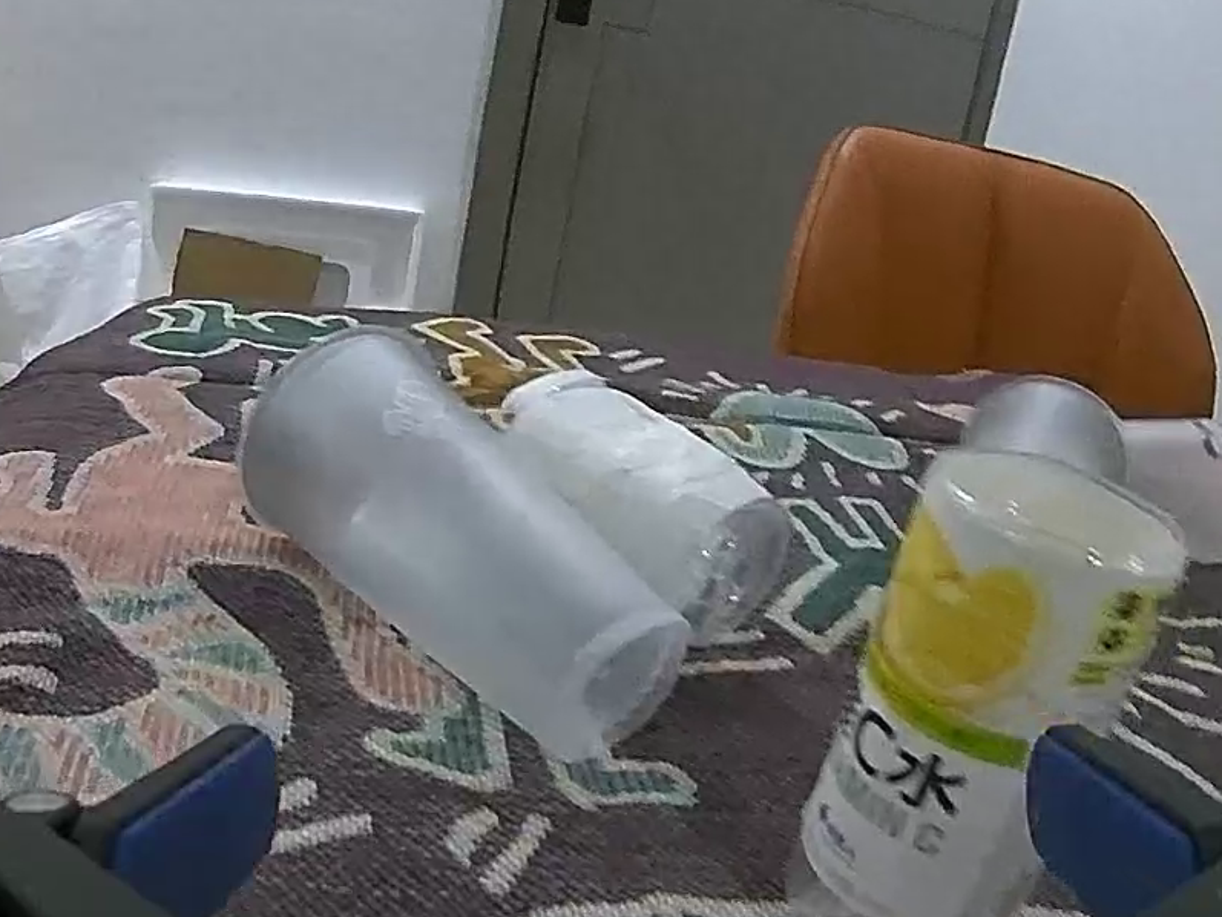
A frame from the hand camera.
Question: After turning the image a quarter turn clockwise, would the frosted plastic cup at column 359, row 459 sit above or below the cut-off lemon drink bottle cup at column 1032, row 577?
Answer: Above.

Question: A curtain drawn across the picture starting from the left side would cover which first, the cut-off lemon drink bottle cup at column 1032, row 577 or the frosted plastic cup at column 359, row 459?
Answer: The frosted plastic cup.

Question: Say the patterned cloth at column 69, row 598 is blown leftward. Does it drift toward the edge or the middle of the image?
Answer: The edge.

